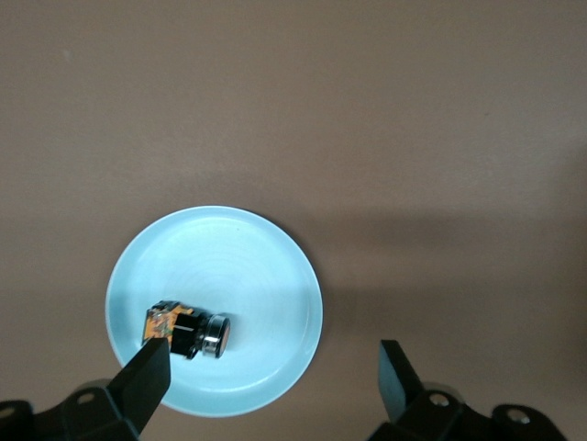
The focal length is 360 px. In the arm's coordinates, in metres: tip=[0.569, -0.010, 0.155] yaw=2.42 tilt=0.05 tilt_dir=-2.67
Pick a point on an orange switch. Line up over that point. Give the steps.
Orange switch: pixel (188, 333)
Going straight down, the gripper lands at: (282, 286)
Gap right in the picture ≈ -0.078 m
Gap up in the picture ≈ -0.033 m
Picture right, in the arm's axes = (cos(yaw), sin(yaw)) = (cos(2.42), sin(2.42)) = (-0.751, 0.661)
Picture up, in the arm's axes = (-sin(yaw), cos(yaw)) = (-0.661, -0.751)
Move = gap right × picture right + gap up × picture up = -0.078 × (-0.751, 0.661) + (-0.033) × (-0.661, -0.751) = (0.080, -0.027) m
Target = tip + move = (0.569, -0.010) + (0.080, -0.027) = (0.649, -0.037) m
Length of the move = √(0.080² + (-0.027)²) = 0.084 m
Lined up already (within 0.02 m)? 0.084 ≥ 0.02, so no
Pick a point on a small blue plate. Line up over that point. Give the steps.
Small blue plate: pixel (238, 265)
Going straight down, the gripper lands at: (282, 286)
Gap right in the picture ≈ -0.038 m
Gap up in the picture ≈ 0.019 m
Picture right, in the arm's axes = (cos(yaw), sin(yaw)) = (cos(2.42), sin(2.42)) = (-0.751, 0.661)
Picture up, in the arm's axes = (-sin(yaw), cos(yaw)) = (-0.661, -0.751)
Move = gap right × picture right + gap up × picture up = -0.038 × (-0.751, 0.661) + 0.019 × (-0.661, -0.751) = (0.016, -0.039) m
Target = tip + move = (0.569, -0.010) + (0.016, -0.039) = (0.585, -0.049) m
Length of the move = √(0.016² + (-0.039)²) = 0.042 m
Lined up already (within 0.02 m)? 0.042 ≥ 0.02, so no
